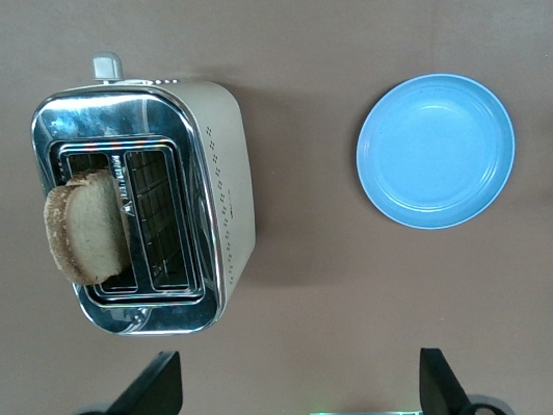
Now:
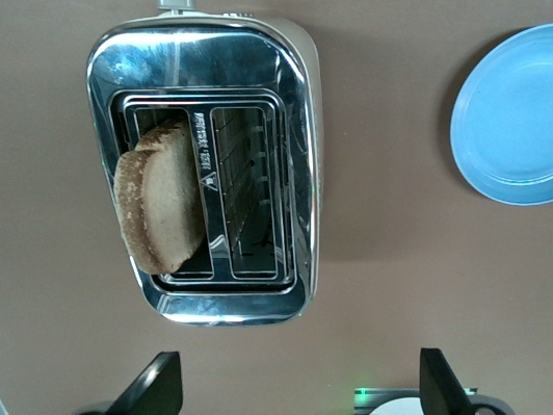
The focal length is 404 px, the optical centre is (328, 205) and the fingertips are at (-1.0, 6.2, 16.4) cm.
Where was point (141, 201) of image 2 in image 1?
[64, 223]
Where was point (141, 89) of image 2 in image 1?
[71, 140]
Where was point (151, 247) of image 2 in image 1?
[73, 259]
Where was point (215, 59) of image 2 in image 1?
[123, 115]
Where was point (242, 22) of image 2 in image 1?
[143, 88]
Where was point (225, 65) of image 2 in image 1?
[131, 119]
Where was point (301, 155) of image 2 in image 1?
[197, 185]
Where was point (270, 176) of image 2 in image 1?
[175, 204]
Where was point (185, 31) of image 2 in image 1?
[100, 96]
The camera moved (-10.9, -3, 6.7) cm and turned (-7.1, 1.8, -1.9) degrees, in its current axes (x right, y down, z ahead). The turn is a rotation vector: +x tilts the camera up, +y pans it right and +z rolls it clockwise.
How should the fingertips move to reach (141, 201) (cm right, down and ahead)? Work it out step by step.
In image 1: (64, 223)
Lens distortion: small
Corrected for the turn = (64, 223) rotated by (7.1, -1.8, 1.9) degrees = (45, 163)
Disparity in x = 45 - 141 = -96 px
Pixels from centre = 45 - 328 = -283 px
Depth = (focal length * move right - pixels from centre * move ahead) / disparity = (404 * (-10.9) - (-283) * 6.7) / (-96) = (-4403.6 - (-1896.1)) / (-96) = -2507.5 / (-96) = 26.1 cm
Right of the camera ~ -12.2 cm
Down from the camera ~ -0.2 cm
From the fingertips = (right, down, depth) - fingertips = (-12.2, -0.2, 26.1) - (-1.0, 6.2, 16.4) = (-11.2, -6.4, 9.7) cm
Is that point where the fingertips would close? no
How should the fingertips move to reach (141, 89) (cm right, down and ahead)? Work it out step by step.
In image 1: (71, 140)
Lens distortion: small
Corrected for the turn = (71, 140) rotated by (7.1, -1.8, 1.9) degrees = (48, 76)
Disparity in x = 48 - 141 = -93 px
Pixels from centre = 48 - 328 = -280 px
Depth = (focal length * move right - pixels from centre * move ahead) / disparity = (404 * (-10.9) - (-280) * 6.7) / (-93) = (-4403.6 - (-1876)) / (-93) = -2527.6 / (-93) = 27.2 cm
Right of the camera ~ -12.7 cm
Down from the camera ~ -7.8 cm
From the fingertips = (right, down, depth) - fingertips = (-12.7, -7.8, 27.2) - (-1.0, 6.2, 16.4) = (-11.7, -14.0, 10.8) cm
Is that point where the fingertips would close? no
